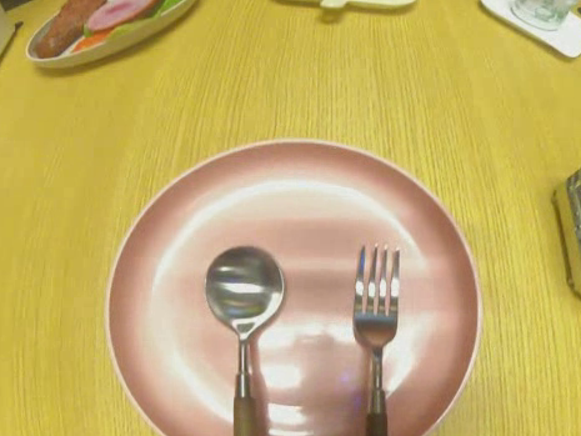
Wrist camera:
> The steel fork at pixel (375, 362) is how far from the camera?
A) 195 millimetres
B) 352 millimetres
A)
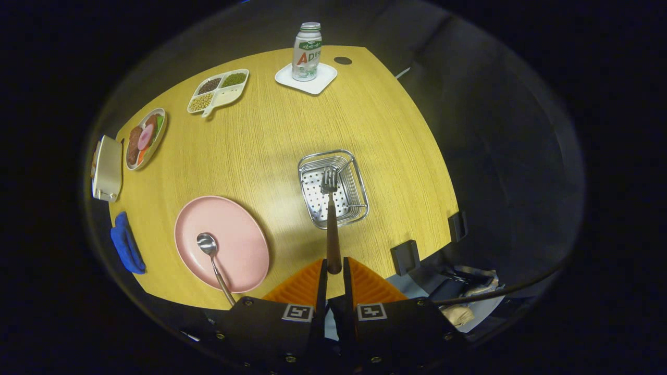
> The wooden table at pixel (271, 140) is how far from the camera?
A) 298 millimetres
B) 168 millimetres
A)
